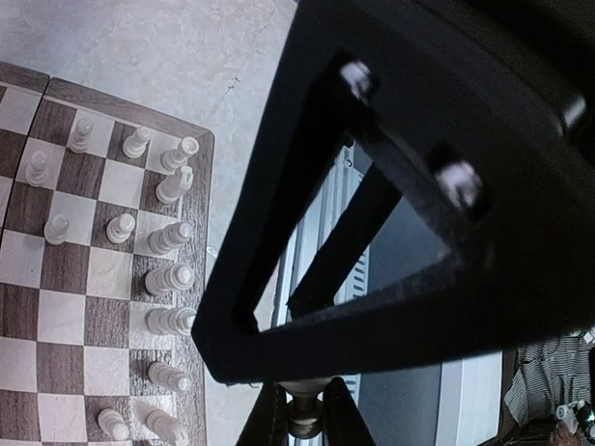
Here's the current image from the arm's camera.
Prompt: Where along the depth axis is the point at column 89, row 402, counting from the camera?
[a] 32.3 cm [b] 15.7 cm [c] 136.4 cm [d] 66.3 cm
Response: [b] 15.7 cm

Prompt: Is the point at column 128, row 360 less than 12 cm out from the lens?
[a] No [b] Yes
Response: [a] No

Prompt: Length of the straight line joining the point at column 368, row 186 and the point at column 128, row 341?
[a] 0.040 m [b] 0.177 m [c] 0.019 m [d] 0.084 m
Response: [b] 0.177 m

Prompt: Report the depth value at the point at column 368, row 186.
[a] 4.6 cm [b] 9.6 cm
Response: [b] 9.6 cm

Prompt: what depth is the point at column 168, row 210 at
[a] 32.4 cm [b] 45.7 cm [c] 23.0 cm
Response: [c] 23.0 cm

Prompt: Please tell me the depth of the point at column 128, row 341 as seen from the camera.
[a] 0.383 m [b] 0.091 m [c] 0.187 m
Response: [c] 0.187 m

